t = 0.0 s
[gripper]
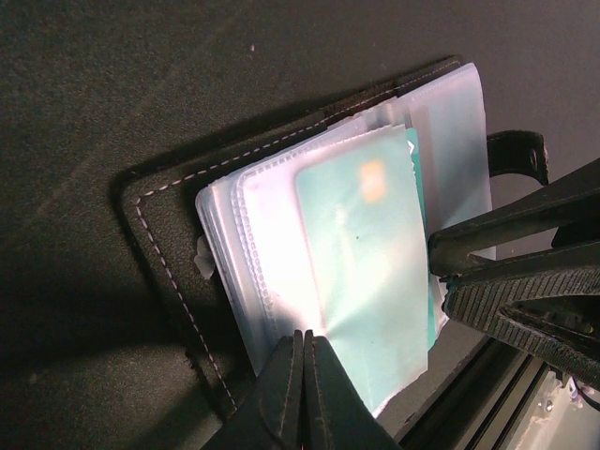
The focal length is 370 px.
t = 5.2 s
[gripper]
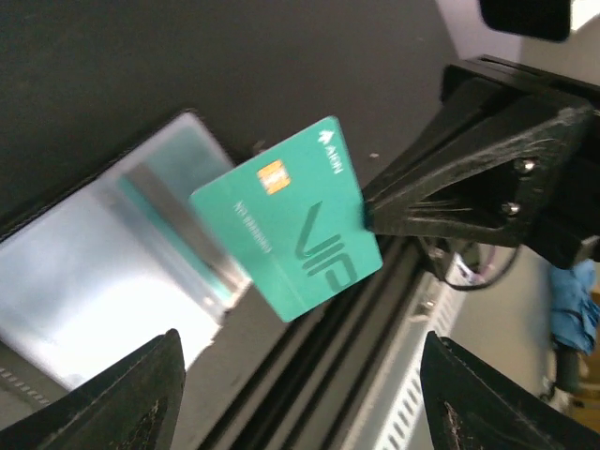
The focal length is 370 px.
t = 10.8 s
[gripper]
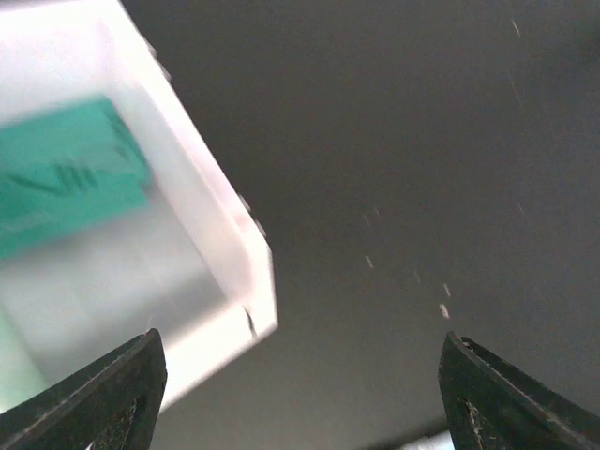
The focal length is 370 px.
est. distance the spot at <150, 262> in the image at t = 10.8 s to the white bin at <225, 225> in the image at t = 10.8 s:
3 in
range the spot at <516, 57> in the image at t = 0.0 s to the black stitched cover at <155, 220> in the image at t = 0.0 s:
9 in
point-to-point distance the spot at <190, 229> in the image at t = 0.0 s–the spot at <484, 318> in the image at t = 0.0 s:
4 in
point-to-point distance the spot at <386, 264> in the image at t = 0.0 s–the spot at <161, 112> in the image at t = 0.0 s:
3 in
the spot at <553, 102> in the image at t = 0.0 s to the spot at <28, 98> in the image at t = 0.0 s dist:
13 in
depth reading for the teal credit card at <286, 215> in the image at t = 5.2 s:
5 in
